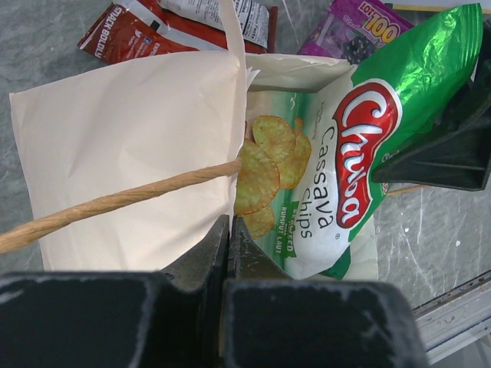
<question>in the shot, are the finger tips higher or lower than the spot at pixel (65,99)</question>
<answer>lower</answer>
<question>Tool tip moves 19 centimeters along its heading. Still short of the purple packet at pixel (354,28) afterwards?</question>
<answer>yes</answer>
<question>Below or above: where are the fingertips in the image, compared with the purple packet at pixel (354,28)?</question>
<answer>below</answer>
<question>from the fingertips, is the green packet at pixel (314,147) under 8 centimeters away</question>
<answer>no</answer>
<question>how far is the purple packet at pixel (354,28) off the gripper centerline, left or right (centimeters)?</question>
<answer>right: 14.1 centimeters</answer>
